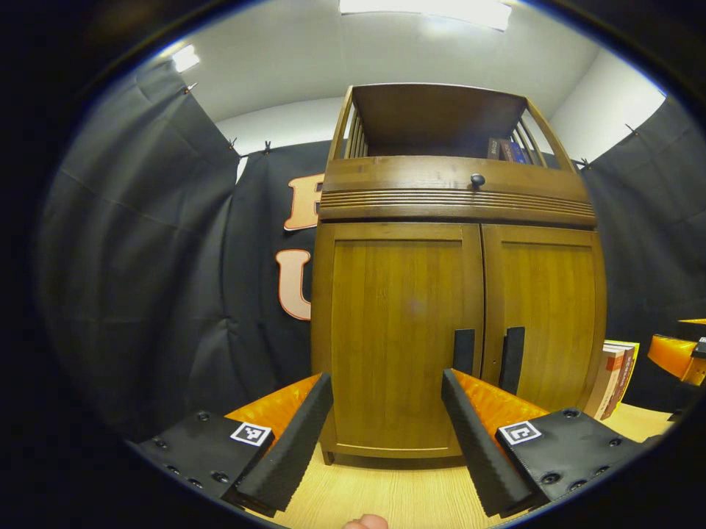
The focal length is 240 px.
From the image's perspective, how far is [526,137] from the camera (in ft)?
1.726

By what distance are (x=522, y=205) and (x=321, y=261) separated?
0.377m

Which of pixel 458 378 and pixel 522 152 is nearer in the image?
pixel 458 378

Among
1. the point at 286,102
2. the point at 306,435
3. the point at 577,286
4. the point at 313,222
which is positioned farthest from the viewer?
the point at 286,102

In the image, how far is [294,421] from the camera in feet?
0.278

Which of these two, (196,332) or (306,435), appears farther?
(196,332)

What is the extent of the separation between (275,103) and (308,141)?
3.548ft

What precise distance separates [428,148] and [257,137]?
1152 millimetres

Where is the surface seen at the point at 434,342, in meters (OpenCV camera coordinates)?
(0.126, 0.141, 0.334)

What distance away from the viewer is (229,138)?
102.2cm

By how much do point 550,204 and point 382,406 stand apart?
526 mm

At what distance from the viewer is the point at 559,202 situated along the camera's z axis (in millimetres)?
311

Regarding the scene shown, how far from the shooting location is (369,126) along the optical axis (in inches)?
28.38

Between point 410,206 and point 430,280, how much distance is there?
146 millimetres

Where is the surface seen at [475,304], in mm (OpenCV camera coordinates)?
(192, 73, 330)

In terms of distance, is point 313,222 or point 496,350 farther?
point 313,222

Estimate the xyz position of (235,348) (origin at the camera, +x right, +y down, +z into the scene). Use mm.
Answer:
(-527, 408, 881)

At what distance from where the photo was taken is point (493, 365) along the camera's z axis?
29.9cm

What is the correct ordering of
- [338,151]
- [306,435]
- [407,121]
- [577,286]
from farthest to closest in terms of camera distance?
[407,121], [338,151], [577,286], [306,435]

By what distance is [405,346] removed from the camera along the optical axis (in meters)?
0.343

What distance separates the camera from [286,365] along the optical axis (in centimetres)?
92.6

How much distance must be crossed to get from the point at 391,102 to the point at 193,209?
0.878 meters

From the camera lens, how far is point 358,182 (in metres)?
0.412
